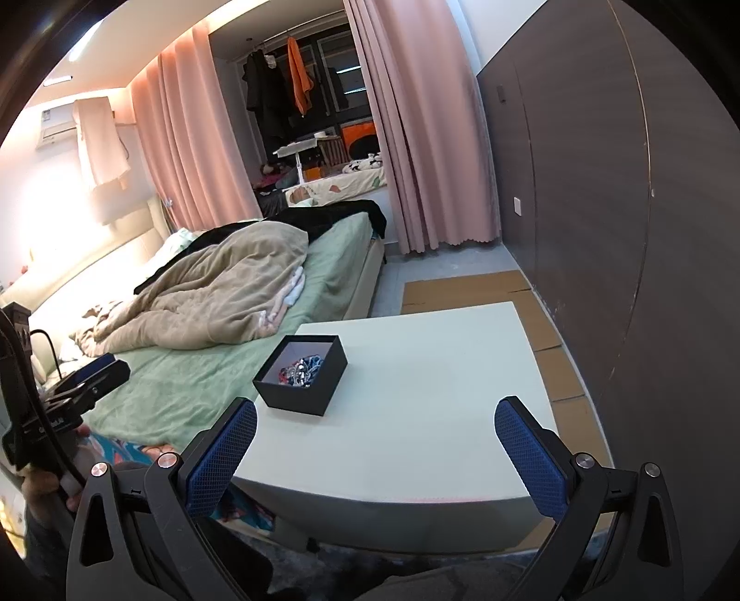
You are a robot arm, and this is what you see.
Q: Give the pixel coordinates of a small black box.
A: <301, 375>
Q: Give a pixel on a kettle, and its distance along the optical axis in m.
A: Not in view
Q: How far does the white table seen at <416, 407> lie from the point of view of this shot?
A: 0.36 m
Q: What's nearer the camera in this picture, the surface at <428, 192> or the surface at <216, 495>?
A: The surface at <216, 495>
